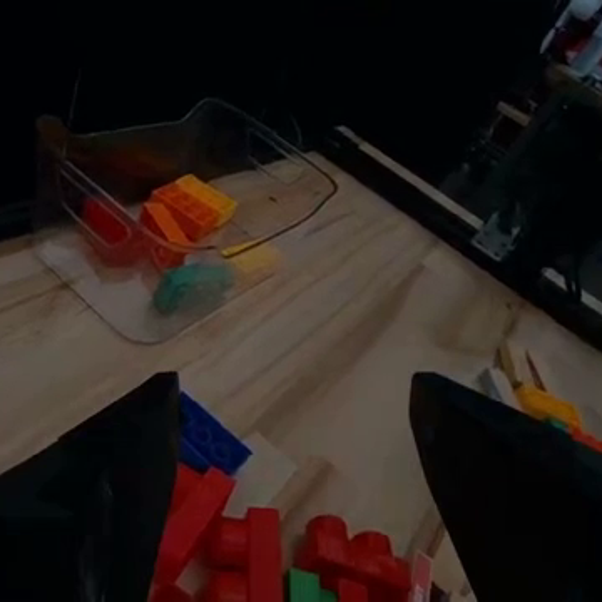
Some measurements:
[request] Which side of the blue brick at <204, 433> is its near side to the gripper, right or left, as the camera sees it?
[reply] right
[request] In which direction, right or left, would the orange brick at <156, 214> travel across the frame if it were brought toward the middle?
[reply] right
